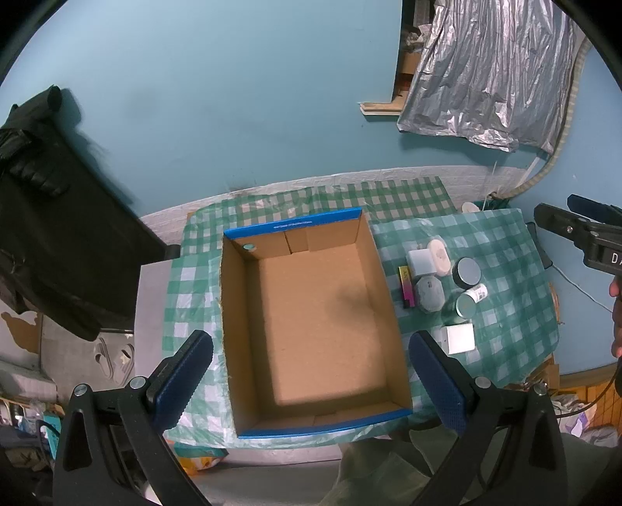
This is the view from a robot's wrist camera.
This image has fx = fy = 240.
1. Estimate, in the real 3D scene, the distance from the spot at [305, 415] to the spot at [165, 88]. I need it in millimetres.
845
2. Work out how far the spot at [277, 338] is from the camera's viewpoint. I need it in millimetres.
386
3. Which is farther away in this picture, the spot at [401, 223] or the spot at [229, 147]?
spot at [229, 147]
4. For my depth test, please say which of the spot at [305, 415] and the spot at [145, 309] is the farther object.
spot at [145, 309]
5. Looking at this photo, what's the depth of the spot at [438, 170]? I need it in millimetres.
910
6. In this image, is the spot at [165, 88] over 200 millimeters away from the camera?
yes
7. Can you estimate how far the spot at [277, 338] is from the spot at [438, 170]? I need it in millimetres.
991
